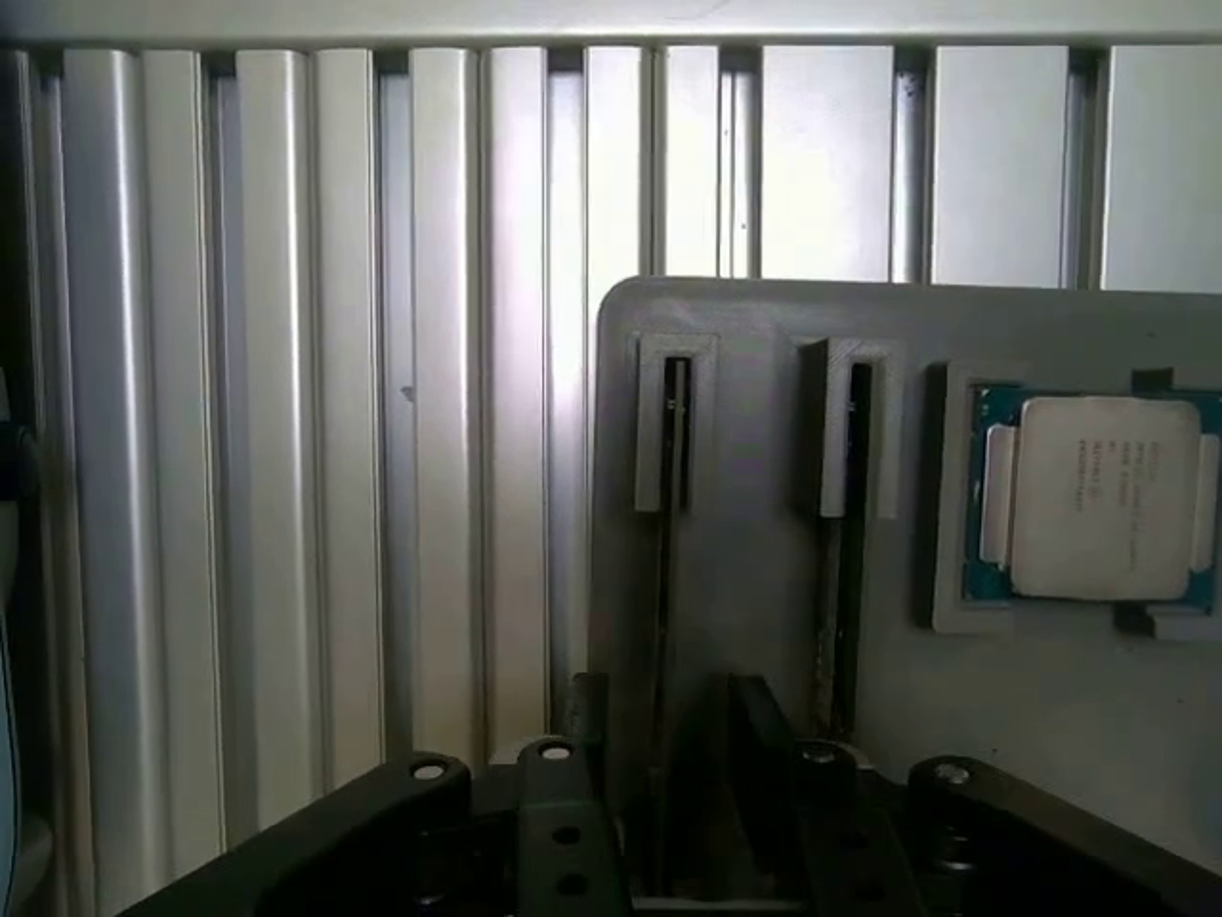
How much jaw opening does the processor chip at (1089,493) require (centimetres)? No need to be exact.

~4 cm

I'd like the distance from the camera to the grey holder block at (766,497). Report lengths in centimetres. No need to be exact.

~17 cm

Based on this photo, what's the distance between the grey holder block at (766,497) and the ram stick at (665,570) (centimetres)? No need to be exact.

~3 cm

From where this photo was taken, how far away is the ram stick at (665,570) (centimetres)? No need to be exact.

~17 cm

